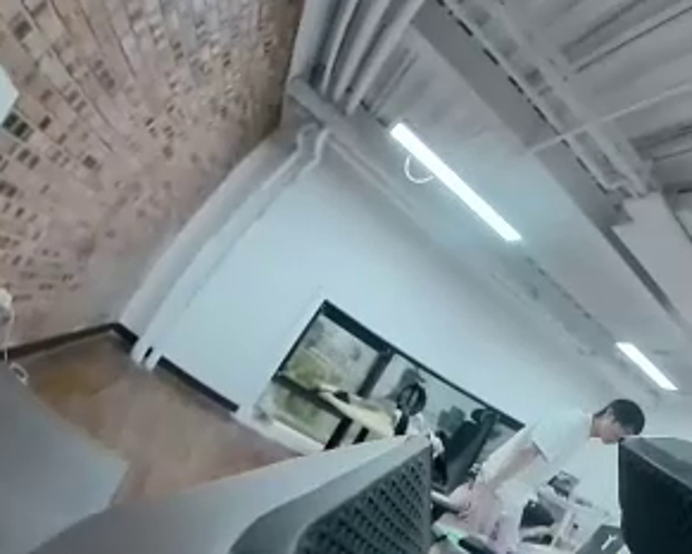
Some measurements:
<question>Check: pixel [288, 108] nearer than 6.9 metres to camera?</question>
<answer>Yes.</answer>
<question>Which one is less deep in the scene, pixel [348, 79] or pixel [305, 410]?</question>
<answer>Pixel [348, 79].</answer>
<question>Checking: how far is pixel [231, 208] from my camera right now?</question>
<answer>3.41 metres.</answer>
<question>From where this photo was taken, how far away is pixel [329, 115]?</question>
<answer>2.89 metres.</answer>
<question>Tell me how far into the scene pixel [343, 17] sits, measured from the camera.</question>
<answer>1.91 metres.</answer>
